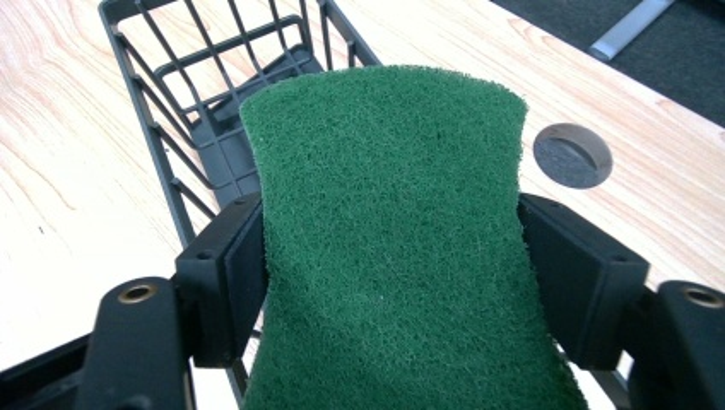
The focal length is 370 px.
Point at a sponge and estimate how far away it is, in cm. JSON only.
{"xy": [406, 327], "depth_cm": 7.5}
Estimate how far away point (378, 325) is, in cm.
7.5
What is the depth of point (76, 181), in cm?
24.3
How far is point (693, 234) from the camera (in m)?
0.218
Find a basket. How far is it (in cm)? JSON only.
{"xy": [202, 55], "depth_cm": 20.5}
